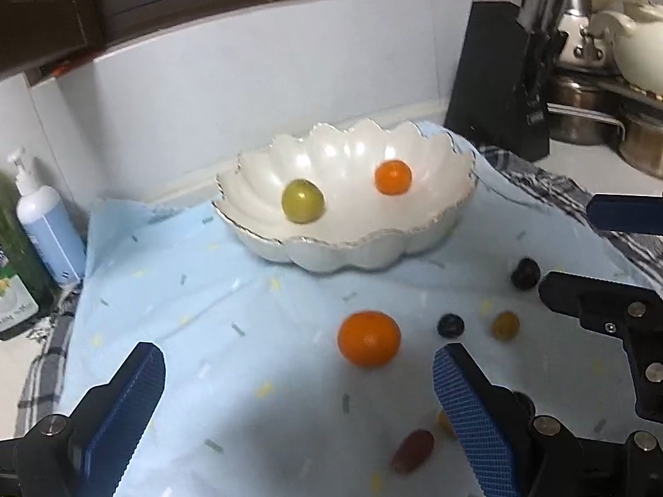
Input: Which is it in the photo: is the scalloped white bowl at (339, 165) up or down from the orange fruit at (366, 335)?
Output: up
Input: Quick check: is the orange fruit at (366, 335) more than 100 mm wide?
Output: no
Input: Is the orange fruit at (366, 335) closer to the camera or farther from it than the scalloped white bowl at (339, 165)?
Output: closer
